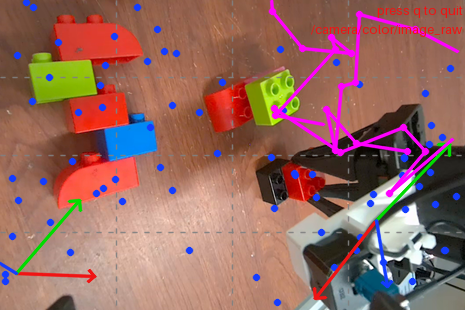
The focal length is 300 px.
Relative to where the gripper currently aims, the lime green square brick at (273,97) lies 4 centimetres right and 1 centimetre up.
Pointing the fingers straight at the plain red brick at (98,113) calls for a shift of 8 centimetres left and 2 centimetres up.
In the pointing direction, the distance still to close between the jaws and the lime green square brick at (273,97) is 15 centimetres.
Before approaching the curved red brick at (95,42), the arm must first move 8 centimetres left and 5 centimetres up.
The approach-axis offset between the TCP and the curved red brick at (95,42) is 12 centimetres.
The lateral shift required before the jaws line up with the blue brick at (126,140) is 6 centimetres left.
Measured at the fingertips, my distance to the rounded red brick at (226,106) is 17 centimetres.
